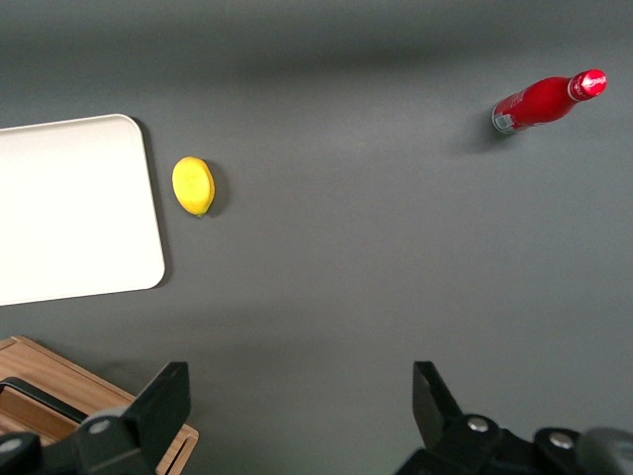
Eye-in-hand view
- Relative to the lemon, is steering to the left a move away from or toward it?
1) away from
2) toward
- 2)
- To wedge a folded napkin into the gap between the lemon and the dark handle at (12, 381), which side of the dark handle should it go against, from the camera's view: right or left?
1) left
2) right
- 2)
- Is the horizontal gap from the dark handle to the right edge bigger than half the image width?
1) yes
2) no
- 1)
- If objects in the photo were listed from top to bottom, which of the dark handle or the lemon would come later?
1) the dark handle
2) the lemon
- 1)
